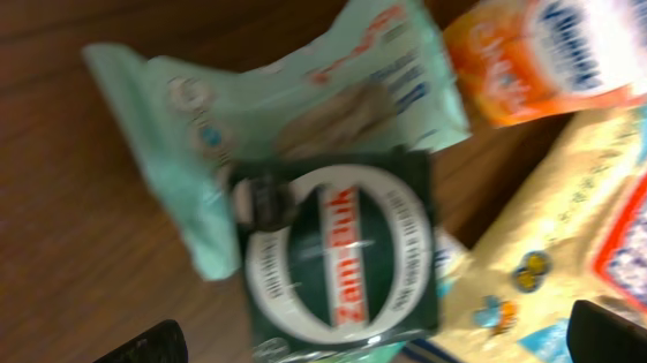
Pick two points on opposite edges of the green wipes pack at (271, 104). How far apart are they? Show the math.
Actual size: about 11.1 cm
Edges: (142, 169), (433, 24)
Size in the image = sqrt((433 - 142)^2 + (169 - 24)^2) = 325 px
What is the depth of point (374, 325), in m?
0.117
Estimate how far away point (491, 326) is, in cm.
16.2
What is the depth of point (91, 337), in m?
0.139
